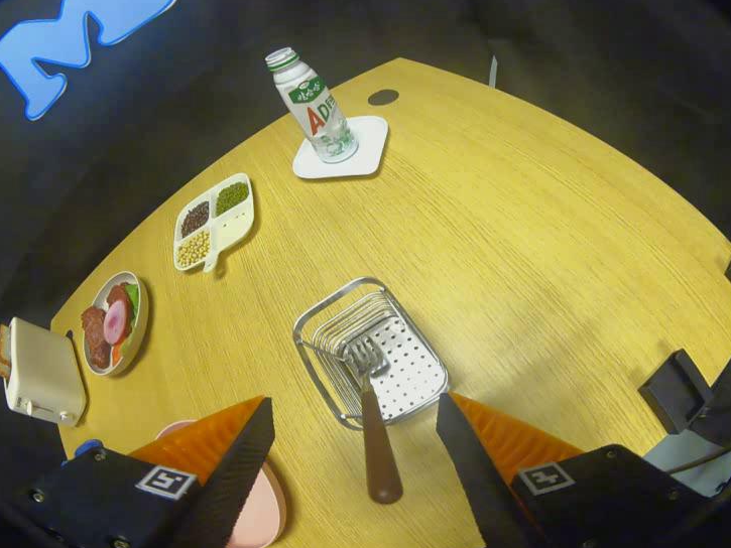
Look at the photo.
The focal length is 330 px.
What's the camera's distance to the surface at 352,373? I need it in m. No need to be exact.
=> 0.25 meters
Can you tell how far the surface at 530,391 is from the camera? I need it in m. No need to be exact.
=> 0.22 meters
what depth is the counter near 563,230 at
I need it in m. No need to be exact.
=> 0.27 meters
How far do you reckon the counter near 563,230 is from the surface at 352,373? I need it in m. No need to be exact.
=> 0.24 meters
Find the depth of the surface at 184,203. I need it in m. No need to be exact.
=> 0.52 meters
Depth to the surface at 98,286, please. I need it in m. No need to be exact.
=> 0.51 meters
